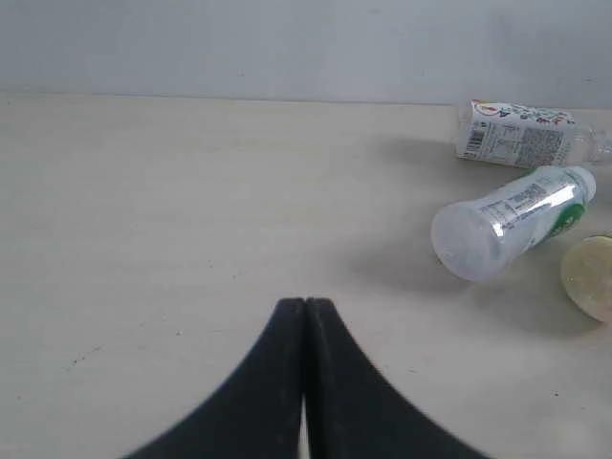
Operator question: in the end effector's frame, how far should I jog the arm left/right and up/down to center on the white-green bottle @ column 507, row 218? 0.154 meters to the right and 0.063 meters down.
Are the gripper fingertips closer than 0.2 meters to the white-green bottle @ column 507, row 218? No.
